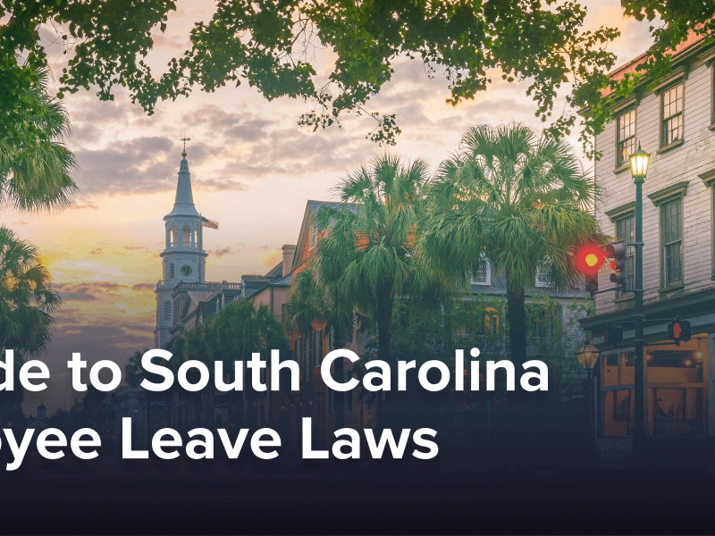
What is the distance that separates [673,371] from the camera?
29.1 metres

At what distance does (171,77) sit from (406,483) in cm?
869

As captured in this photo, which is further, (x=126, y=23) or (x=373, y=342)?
(x=373, y=342)

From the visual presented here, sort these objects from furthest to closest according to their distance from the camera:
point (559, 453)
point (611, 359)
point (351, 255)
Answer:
point (351, 255), point (611, 359), point (559, 453)

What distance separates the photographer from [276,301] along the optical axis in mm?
74384

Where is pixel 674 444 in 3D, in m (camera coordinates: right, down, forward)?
(7.65, 4.27, 27.89)

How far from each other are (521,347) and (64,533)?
1733cm

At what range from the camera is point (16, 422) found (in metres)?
26.8

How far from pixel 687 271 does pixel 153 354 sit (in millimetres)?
18850

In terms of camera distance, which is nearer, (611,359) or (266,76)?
(266,76)

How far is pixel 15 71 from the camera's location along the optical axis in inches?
579

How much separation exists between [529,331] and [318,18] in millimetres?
35819

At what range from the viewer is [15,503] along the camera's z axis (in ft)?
51.4

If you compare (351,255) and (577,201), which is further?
(351,255)

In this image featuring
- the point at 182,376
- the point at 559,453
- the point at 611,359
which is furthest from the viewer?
the point at 611,359

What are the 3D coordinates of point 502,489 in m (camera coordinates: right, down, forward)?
(2.49, 3.80, 19.66)

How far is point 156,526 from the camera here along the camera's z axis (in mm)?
13150

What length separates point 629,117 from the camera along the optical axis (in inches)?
1248

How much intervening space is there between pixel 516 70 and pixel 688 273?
13.8m

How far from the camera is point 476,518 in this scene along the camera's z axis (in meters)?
14.3

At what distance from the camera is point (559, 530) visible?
13066 millimetres

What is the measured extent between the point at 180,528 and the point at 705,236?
19119mm

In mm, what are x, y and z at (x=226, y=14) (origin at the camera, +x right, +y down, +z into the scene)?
(-1870, -3621, 16141)
